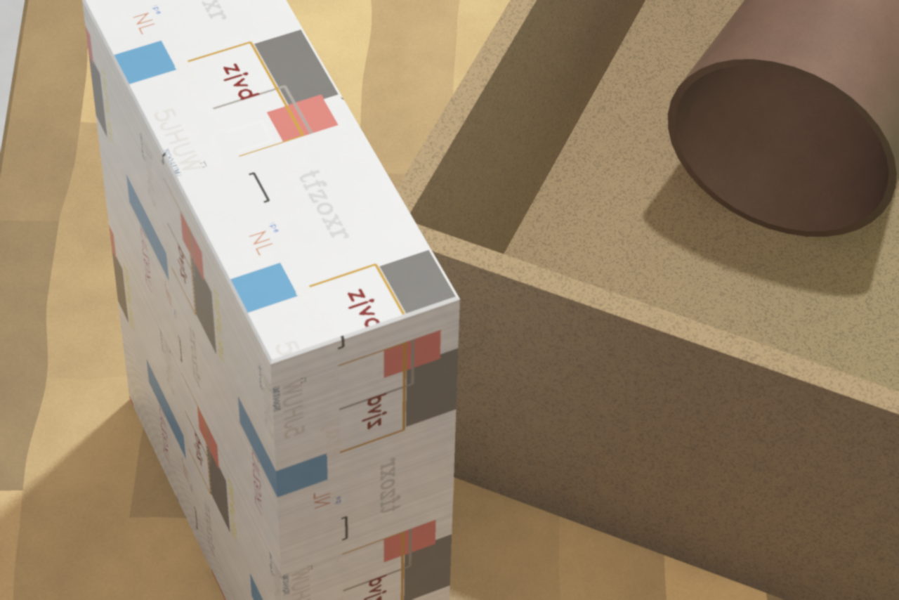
How far is the spot at pixel 348,112 from me, looking through this camera in mm? Answer in a sentence.

It's 818 mm away.

distance camera the spot at pixel 857,24
[mm] Tell me briefly.

Around 1009 mm.

How far is the spot at pixel 671,305 from where the picture was taken in mm? Answer in a sentence.

That's 1030 mm.

What is the depth value of the spot at pixel 526,45 in mm? Tell me briefly.

972 mm.

